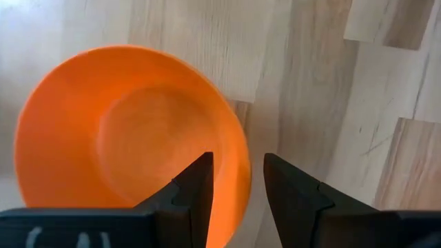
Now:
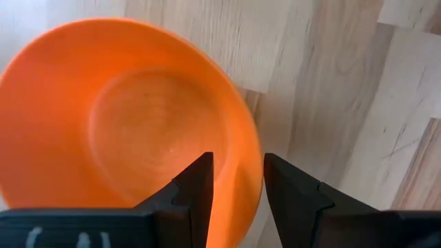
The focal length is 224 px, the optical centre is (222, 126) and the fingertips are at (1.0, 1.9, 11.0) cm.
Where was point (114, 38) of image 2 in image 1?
[121, 62]
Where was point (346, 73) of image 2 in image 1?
[322, 82]
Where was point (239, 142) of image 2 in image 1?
[232, 146]
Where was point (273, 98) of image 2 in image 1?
[260, 107]
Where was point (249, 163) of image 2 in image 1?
[241, 166]
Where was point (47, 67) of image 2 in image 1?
[64, 90]
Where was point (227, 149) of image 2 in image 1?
[221, 153]
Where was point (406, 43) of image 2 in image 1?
[370, 55]
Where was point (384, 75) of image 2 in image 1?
[355, 82]
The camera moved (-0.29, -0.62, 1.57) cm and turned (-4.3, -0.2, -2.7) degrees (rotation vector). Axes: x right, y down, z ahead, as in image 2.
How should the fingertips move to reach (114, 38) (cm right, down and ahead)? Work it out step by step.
Same point in image 1: (121, 62)
Lens distortion: small
With the camera's turn undone = (121, 62) rotated by (4.3, 0.2, 2.7) degrees = (123, 39)
Disparity in x = 123 - 114 = 9 px, too small to triangulate
Depth ~ 10.1 cm
Right of the camera = (x - centre x) * depth / focal length = (114 - 222) * 10.1 / 224 = -4.9 cm
Down from the camera = (y - centre y) * depth / focal length = (38 - 126) * 10.1 / 224 = -4.0 cm
Offset = (right, down, depth) - fingertips = (-4.9, -4.0, 10.1) - (1.0, 1.9, 11.0) = (-5.9, -5.9, -0.9) cm
Would closing now pinch that exact spot? no
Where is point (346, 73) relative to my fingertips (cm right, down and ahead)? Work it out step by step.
Same point in image 1: (322, 82)
Lens distortion: small
With the camera's turn undone = (322, 82) rotated by (4.3, 0.2, 2.7) degrees = (327, 69)
Disparity in x = 327 - 346 = -19 px
Pixels from centre = 327 - 222 = 105 px
Depth = (focal length * move right - pixels from centre * move ahead) / disparity = (224 * (-0.29) - 105 * 1.57) / (-19) = (-64.96 - 164.85) / (-19) = -229.81 / (-19) = 12.1 cm
Right of the camera = (x - centre x) * depth / focal length = (346 - 222) * 12.1 / 224 = 6.7 cm
Down from the camera = (y - centre y) * depth / focal length = (73 - 126) * 12.1 / 224 = -2.9 cm
Offset = (right, down, depth) - fingertips = (6.7, -2.9, 12.1) - (1.0, 1.9, 11.0) = (5.7, -4.8, 1.1) cm
Would closing now pinch that exact spot? no
